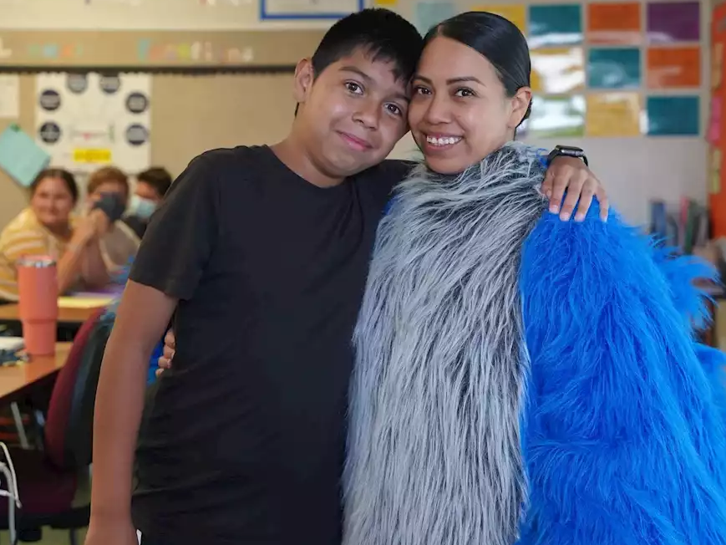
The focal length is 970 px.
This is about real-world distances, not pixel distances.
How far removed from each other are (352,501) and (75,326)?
2.17 metres

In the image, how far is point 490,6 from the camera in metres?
4.66

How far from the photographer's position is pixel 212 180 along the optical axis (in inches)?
50.6

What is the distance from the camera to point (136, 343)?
1274 millimetres

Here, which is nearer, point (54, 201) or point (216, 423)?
point (216, 423)

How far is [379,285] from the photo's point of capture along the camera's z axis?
51.6 inches

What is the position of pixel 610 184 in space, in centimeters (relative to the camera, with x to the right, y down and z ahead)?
(120, -43, 468)

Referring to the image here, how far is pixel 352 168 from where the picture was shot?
52.9 inches

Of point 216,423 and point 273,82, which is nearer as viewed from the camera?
point 216,423

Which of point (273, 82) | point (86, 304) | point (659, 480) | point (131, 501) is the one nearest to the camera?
point (659, 480)

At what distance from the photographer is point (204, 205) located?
1272 mm

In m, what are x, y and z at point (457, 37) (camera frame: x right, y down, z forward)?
(0.12, -0.31, 1.27)

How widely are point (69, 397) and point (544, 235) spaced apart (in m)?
1.48

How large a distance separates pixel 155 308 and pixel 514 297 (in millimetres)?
459

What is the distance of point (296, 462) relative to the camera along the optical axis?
1304 mm

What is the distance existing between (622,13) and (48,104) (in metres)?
2.89

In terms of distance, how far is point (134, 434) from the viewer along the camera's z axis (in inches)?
51.0

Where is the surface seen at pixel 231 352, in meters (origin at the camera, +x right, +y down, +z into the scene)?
(-0.18, 0.11, 1.30)

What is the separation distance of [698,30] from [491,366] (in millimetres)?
3907

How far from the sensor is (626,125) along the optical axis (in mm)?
4651

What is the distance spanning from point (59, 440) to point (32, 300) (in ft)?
1.51

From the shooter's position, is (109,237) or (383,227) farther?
(109,237)

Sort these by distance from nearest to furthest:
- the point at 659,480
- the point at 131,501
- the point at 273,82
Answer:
1. the point at 659,480
2. the point at 131,501
3. the point at 273,82
